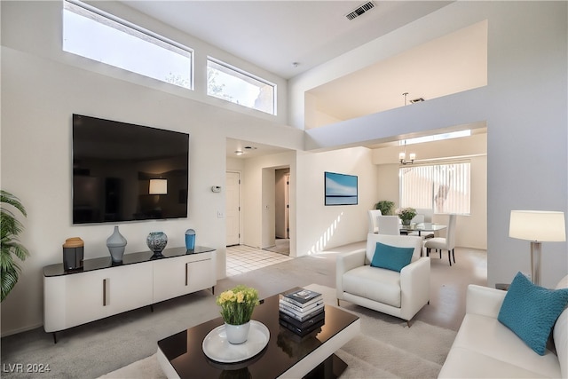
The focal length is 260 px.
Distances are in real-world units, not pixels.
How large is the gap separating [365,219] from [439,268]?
3.48 m

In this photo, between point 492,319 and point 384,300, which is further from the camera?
point 384,300

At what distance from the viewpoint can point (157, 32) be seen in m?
4.08

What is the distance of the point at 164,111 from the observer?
3699 millimetres

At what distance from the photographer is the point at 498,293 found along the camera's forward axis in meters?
2.01

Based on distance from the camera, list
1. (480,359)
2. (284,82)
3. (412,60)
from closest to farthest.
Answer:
(480,359), (412,60), (284,82)

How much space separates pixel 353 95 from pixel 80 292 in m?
6.08

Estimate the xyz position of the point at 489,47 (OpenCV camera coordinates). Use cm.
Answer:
(279, -193, 352)

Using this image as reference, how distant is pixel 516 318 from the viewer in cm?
170

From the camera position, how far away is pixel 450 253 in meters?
5.36

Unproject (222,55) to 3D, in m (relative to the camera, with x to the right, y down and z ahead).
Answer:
(-1.16, -2.52, 4.87)

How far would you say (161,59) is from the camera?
414 centimetres

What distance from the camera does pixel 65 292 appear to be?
2.43 metres

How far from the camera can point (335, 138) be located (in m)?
5.33

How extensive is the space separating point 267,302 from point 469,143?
21.8ft

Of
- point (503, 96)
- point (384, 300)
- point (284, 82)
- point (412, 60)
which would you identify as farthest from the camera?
point (284, 82)

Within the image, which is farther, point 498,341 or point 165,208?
point 165,208

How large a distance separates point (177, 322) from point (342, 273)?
1.92m

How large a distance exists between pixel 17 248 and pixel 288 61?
16.4ft

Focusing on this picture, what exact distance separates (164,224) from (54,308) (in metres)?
1.50

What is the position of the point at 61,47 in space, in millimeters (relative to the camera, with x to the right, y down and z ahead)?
(-2738, -1749, 3191)

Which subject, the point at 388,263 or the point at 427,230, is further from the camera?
the point at 427,230

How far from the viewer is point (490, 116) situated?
11.5 feet
